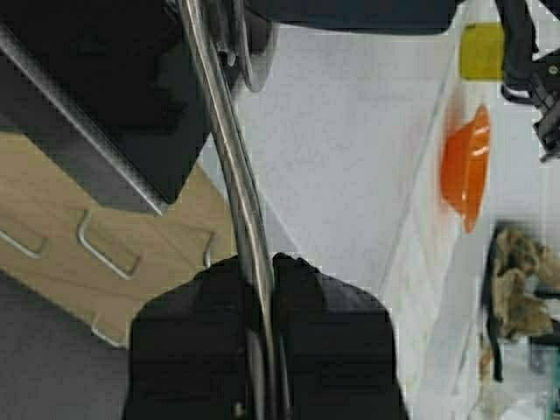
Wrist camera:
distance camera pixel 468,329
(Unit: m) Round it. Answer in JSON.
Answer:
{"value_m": 1.24}
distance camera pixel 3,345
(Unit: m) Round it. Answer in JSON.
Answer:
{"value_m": 1.05}
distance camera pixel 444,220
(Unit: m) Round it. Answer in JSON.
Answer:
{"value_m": 0.87}
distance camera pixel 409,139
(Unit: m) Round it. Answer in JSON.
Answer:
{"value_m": 0.67}
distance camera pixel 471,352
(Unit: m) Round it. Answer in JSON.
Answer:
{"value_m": 1.28}
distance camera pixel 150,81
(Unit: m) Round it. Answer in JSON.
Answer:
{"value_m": 0.28}
